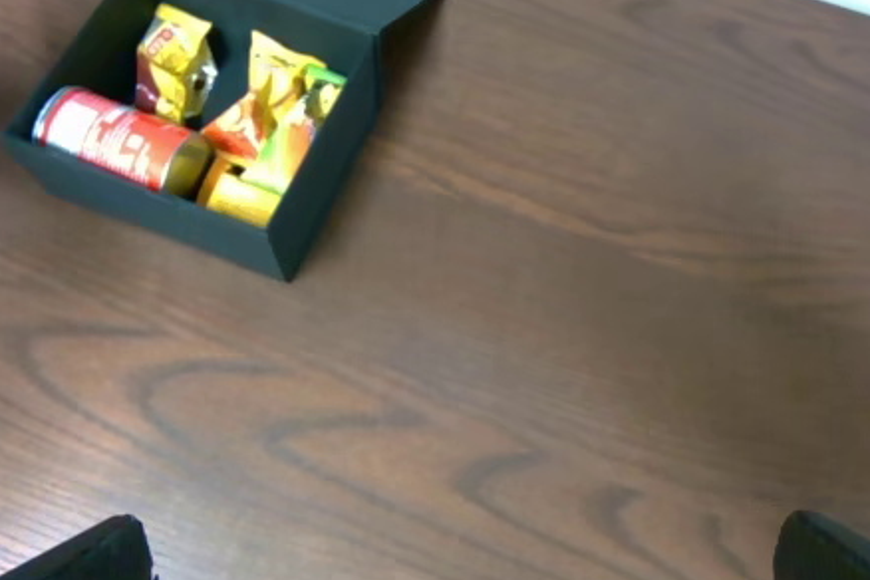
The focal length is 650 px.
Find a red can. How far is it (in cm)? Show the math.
Pixel: (116, 138)
Opposite edges: (112, 169), (136, 110)
Size in pixels = √((136 − 112)² + (169 − 110)²) = 64 px
Actual size ≈ 4.5 cm
Distance from the camera = focal length × actual size / size in pixels = 650 × 4.5 / 64 = 45.7 cm
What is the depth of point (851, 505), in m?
0.459
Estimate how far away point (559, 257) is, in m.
0.509
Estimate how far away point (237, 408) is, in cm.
44.7
